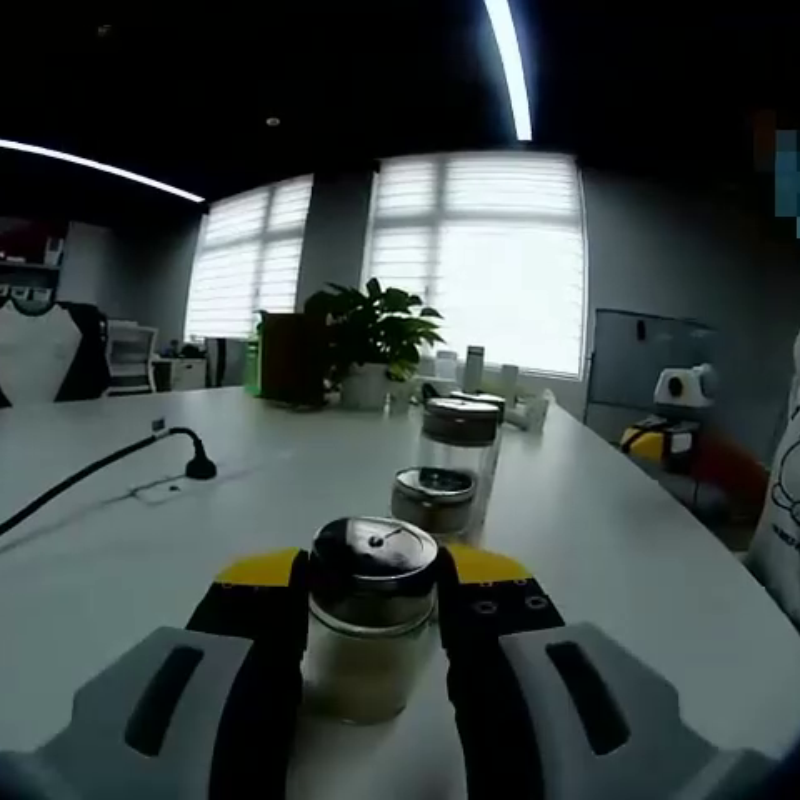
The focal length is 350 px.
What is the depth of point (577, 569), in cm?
22.9
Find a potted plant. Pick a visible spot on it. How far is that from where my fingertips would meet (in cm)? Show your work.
Where the fingertips would meet: pixel (368, 530), depth ≈ 12.4 cm
Potted plant: pixel (382, 325), depth ≈ 94.7 cm
Forward = object depth - fingertip depth = 94.7 - 12.4 = 82.3 cm
Right of the fingertips ≈ 2.1 cm
Down from the fingertips ≈ -24.1 cm
Straight-line distance = √(forward² + right² + down²) = √(82.3² + 2.1² + (-24.1)²) = 85.8 cm
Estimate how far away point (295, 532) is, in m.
0.275
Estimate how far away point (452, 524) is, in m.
0.165
